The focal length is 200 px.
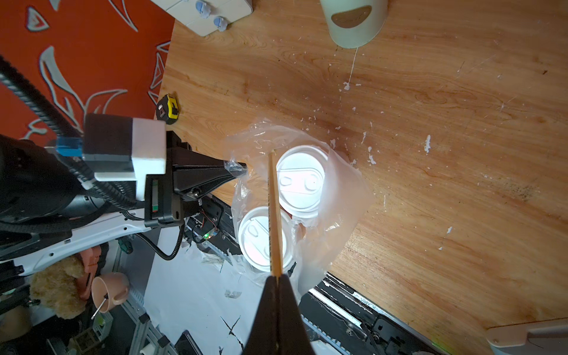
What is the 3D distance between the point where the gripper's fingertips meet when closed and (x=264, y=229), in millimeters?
182

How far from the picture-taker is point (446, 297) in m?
0.340

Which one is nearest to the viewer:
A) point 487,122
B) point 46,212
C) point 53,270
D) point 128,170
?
point 128,170

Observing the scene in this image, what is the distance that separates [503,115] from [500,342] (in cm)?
31.3

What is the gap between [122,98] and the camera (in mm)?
611

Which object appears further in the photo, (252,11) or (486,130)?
(252,11)

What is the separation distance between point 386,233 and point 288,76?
0.369m

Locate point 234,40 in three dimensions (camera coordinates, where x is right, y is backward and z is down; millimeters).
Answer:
(-112, -513, -319)

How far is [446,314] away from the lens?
0.340m

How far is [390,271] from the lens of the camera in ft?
1.231

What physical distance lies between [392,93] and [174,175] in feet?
1.253

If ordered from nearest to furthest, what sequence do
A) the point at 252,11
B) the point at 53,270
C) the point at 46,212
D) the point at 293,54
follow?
the point at 46,212 → the point at 293,54 → the point at 252,11 → the point at 53,270

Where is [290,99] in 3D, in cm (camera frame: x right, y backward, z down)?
(2.8, -45.2, -15.7)

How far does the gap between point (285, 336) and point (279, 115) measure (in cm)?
43.9

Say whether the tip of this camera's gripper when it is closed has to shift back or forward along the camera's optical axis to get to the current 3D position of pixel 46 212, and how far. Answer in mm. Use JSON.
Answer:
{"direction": "forward", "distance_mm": 114}

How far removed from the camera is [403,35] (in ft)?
1.166

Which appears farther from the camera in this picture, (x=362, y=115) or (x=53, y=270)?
(x=53, y=270)

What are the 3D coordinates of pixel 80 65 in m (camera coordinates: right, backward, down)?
(-0.506, -0.508, -0.257)

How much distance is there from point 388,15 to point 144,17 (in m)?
0.651

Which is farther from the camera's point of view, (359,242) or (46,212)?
(359,242)

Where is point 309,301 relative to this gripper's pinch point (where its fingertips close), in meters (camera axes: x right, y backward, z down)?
(0.070, -0.351, 0.218)

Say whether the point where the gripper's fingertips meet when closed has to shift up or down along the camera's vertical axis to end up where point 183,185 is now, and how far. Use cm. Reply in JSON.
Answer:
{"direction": "up", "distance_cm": 3.9}

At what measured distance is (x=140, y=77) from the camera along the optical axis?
24.84 inches

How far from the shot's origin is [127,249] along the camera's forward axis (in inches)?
28.29

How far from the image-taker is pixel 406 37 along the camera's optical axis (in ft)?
1.159

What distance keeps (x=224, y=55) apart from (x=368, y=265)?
1.900 feet

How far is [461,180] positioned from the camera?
32.7cm
